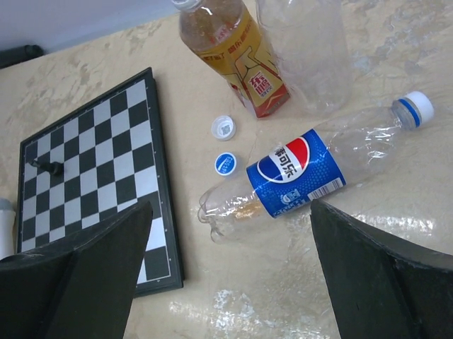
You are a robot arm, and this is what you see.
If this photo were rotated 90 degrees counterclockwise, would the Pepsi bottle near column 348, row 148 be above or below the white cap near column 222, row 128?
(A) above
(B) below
(A)
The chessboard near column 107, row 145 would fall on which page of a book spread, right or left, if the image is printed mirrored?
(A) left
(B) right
(B)
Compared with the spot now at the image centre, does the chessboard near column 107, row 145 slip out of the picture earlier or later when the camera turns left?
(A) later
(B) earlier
(A)
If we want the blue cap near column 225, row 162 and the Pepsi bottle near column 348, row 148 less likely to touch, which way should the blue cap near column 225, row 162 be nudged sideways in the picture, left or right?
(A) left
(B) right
(A)
